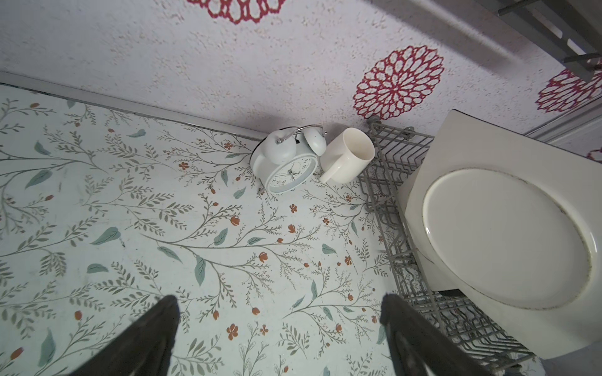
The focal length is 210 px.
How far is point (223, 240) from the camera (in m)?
0.331
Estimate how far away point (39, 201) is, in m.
0.268
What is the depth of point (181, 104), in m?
0.411
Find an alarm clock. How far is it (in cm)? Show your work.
Location: (285, 155)
Edge pixels: (258, 177), (324, 131)
Size in pixels = √((324 − 258)² + (177 − 131)²) = 80 px
Physical size ≈ 12.0 cm
Depth = focal length × physical size / size in pixels = 210 × 12.0 / 80 = 31.5 cm
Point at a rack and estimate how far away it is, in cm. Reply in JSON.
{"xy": [402, 145], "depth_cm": 54.8}
